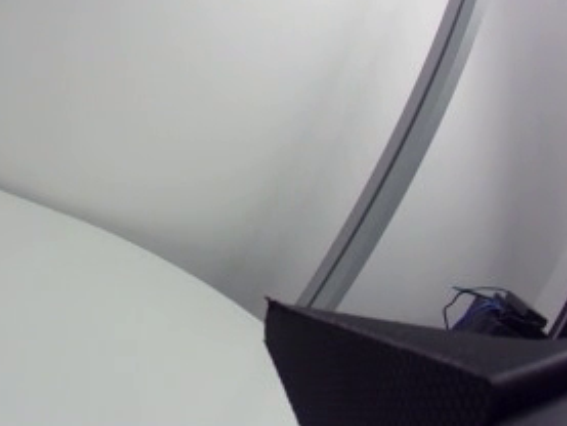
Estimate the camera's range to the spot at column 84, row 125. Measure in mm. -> 733
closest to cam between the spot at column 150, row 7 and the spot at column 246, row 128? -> spot at column 150, row 7
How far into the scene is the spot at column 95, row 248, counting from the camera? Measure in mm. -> 711
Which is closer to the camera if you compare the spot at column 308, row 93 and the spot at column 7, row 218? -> spot at column 7, row 218
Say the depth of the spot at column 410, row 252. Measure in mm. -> 1183
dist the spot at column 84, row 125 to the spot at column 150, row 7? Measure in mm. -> 235
